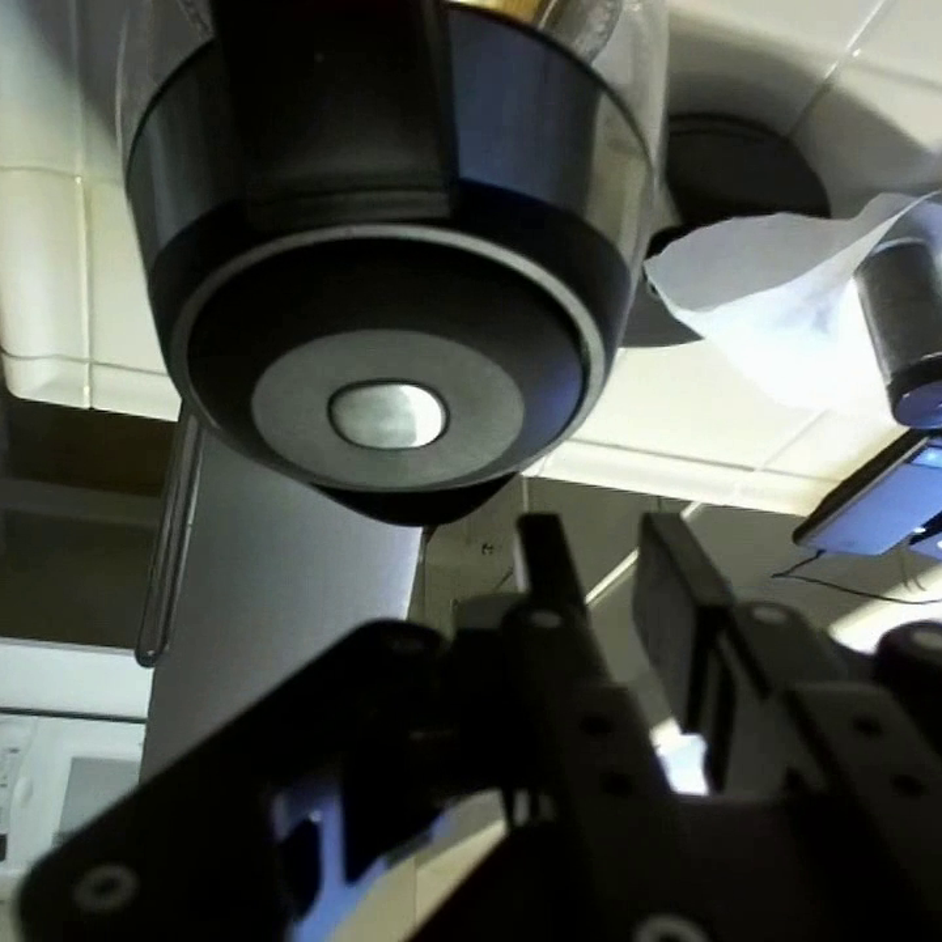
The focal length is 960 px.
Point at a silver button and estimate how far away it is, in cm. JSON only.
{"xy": [389, 415], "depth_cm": 22.3}
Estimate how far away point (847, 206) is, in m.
0.470
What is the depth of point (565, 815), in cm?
8.4
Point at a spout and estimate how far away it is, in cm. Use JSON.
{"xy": [419, 506], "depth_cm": 27.2}
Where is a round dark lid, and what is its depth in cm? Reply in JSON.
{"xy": [393, 308], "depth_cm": 19.5}
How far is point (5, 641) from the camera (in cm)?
164.4
